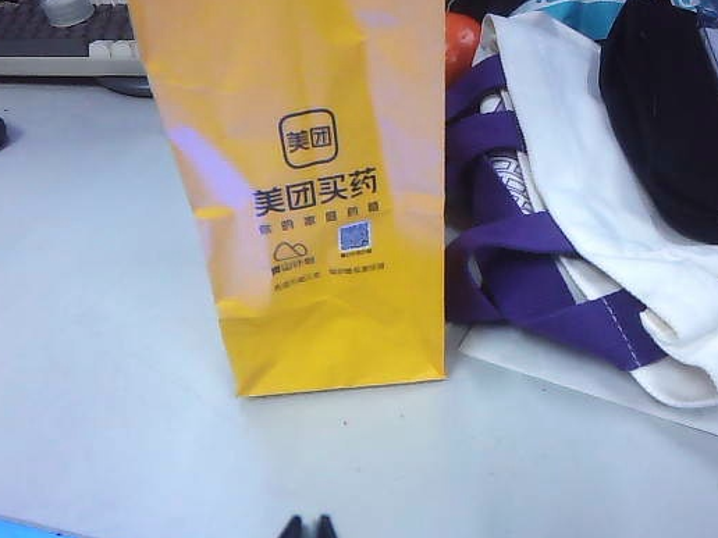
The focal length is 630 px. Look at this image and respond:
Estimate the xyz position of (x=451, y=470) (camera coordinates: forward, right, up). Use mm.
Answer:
(246, 36, -79)

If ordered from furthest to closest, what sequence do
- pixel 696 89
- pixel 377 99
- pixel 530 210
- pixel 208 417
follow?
pixel 696 89 > pixel 530 210 > pixel 208 417 > pixel 377 99

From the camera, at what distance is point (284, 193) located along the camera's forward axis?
226 mm

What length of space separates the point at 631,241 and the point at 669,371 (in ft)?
0.22

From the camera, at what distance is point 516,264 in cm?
29.3

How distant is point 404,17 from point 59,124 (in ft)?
1.51

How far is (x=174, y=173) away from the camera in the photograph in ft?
1.55

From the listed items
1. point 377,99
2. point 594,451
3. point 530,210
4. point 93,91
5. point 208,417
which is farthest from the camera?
point 93,91

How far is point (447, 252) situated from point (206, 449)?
0.14 meters

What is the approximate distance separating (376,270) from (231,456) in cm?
9.8

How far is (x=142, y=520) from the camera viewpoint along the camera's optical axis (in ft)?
0.79

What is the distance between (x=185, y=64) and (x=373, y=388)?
0.515 feet

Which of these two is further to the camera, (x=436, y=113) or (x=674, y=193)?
(x=674, y=193)

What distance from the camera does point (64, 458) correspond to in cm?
26.6

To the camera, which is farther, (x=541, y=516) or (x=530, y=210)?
(x=530, y=210)

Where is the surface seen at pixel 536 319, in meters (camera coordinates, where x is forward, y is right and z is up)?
(0.276, 0.078, -0.022)

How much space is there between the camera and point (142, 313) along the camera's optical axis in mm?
341

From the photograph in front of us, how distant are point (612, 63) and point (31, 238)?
38.5cm

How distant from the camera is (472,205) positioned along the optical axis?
1.144ft

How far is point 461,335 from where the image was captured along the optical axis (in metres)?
0.31

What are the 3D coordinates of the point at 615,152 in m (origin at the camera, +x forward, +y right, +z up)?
(0.347, 0.140, 0.064)

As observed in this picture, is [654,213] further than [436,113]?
Yes

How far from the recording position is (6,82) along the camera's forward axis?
2.143ft
